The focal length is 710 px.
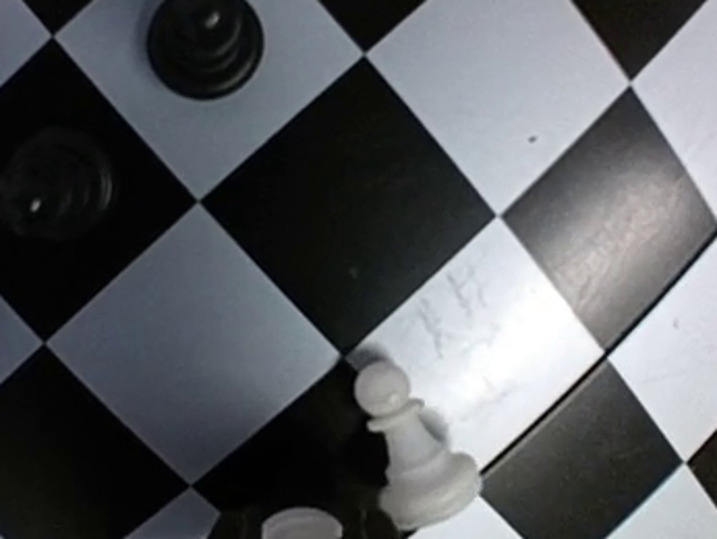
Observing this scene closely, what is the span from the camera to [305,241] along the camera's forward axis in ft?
0.33

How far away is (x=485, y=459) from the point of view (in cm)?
11.4

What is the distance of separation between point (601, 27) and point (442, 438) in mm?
70

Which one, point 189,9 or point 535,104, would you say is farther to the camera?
point 535,104

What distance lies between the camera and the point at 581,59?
0.341 ft

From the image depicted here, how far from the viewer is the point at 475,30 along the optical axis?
0.10 meters

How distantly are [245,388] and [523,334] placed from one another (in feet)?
0.14

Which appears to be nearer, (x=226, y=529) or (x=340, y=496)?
(x=226, y=529)

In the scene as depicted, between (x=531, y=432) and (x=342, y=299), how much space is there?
0.04 m

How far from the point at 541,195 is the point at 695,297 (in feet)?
0.12

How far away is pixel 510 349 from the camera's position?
0.11 m

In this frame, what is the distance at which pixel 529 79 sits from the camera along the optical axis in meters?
0.10

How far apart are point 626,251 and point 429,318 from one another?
3.5cm

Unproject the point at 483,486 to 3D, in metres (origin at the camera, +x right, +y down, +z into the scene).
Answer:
(0.021, 0.037, 0.115)

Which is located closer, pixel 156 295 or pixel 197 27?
pixel 197 27

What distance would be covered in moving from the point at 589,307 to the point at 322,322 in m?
0.04

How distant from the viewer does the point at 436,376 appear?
0.358 feet

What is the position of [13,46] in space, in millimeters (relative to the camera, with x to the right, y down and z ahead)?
(-48, -30, 87)

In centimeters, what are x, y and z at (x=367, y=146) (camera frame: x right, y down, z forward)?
(0.1, -1.8, 10.0)

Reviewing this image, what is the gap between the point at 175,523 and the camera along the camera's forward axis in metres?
0.11

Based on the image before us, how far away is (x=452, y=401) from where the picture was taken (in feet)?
0.36

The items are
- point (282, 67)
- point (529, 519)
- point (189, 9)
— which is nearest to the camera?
point (189, 9)

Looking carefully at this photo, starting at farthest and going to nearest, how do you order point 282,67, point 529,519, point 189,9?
point 529,519
point 282,67
point 189,9
